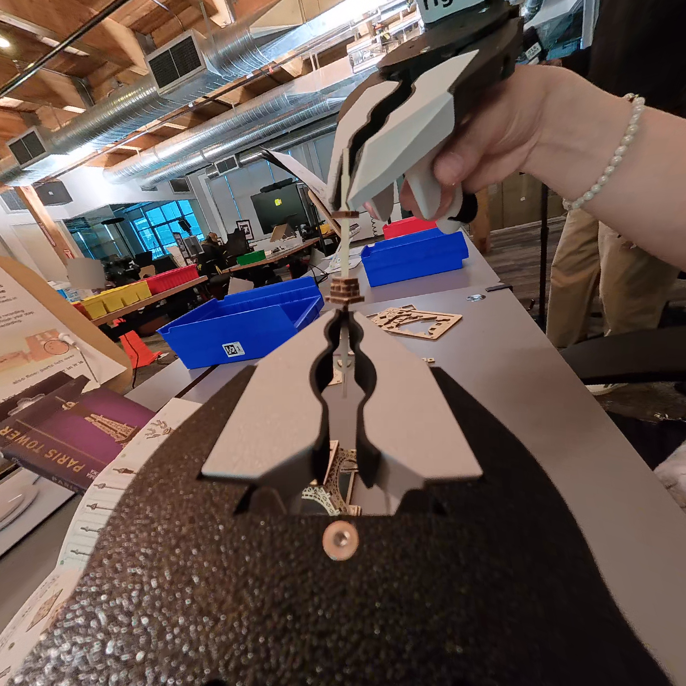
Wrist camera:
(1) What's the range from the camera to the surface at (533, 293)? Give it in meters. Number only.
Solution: 2.29
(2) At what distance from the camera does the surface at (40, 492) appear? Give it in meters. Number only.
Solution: 0.36
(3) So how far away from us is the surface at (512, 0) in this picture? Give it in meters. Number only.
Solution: 3.12
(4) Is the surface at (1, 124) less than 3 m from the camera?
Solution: no
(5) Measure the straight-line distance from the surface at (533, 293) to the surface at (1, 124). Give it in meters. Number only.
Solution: 7.25
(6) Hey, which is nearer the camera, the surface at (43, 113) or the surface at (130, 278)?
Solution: surface at (130, 278)
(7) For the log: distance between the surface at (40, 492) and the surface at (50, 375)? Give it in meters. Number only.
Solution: 0.16
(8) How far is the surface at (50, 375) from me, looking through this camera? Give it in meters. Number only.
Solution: 0.33
